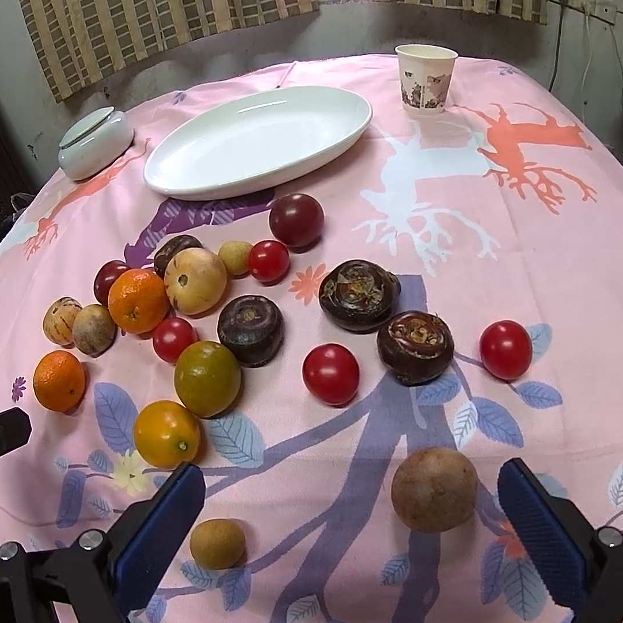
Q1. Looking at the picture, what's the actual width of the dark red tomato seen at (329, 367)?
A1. 30 mm.

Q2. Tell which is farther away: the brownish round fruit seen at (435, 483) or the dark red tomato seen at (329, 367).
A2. The dark red tomato.

